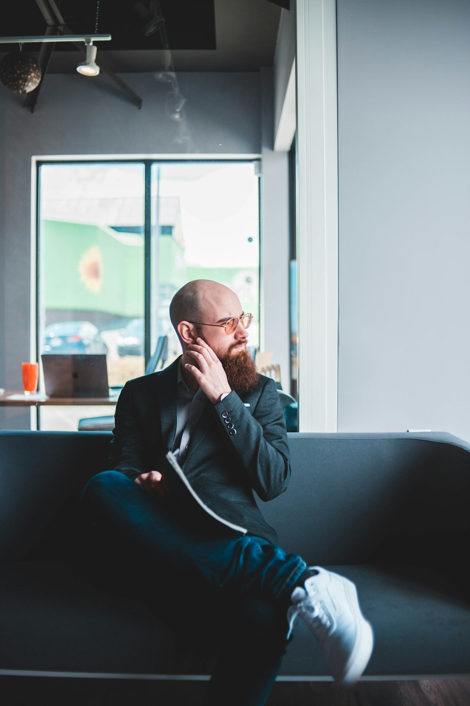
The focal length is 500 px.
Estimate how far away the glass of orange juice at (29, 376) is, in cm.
305.9
